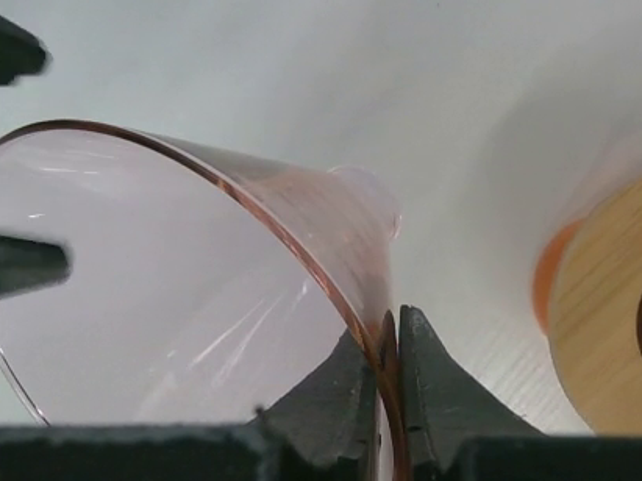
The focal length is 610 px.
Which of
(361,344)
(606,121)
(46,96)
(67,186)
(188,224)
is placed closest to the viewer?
(361,344)

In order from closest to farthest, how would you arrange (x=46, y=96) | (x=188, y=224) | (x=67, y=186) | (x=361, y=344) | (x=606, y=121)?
1. (x=361, y=344)
2. (x=67, y=186)
3. (x=188, y=224)
4. (x=606, y=121)
5. (x=46, y=96)

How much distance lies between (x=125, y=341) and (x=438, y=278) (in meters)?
0.213

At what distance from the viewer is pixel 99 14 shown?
0.386m

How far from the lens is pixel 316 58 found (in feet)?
1.193

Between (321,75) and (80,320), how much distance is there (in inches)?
9.17

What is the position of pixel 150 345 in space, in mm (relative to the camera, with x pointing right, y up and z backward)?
(-48, -30, -182)

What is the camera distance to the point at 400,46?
0.355m

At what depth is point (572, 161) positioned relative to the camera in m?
0.339

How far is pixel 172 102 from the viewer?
0.379 metres

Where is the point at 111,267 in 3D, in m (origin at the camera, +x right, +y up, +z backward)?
(-0.057, -0.008, -0.174)

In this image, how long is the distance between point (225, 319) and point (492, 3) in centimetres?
25.8

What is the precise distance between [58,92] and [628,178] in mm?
343

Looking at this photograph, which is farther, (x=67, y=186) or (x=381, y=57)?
(x=381, y=57)

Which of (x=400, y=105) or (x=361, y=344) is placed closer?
(x=361, y=344)

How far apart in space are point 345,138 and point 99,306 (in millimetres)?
215

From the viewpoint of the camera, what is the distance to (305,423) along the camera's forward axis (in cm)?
8.0

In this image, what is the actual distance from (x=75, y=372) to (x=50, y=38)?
0.286 m

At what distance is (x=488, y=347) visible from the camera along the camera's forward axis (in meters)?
0.348

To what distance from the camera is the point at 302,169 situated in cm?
36.2

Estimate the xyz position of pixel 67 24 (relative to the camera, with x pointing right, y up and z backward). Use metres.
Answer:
(-0.151, 0.131, -0.390)

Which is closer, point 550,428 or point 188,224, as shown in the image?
point 188,224

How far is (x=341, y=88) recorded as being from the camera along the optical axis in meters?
0.361
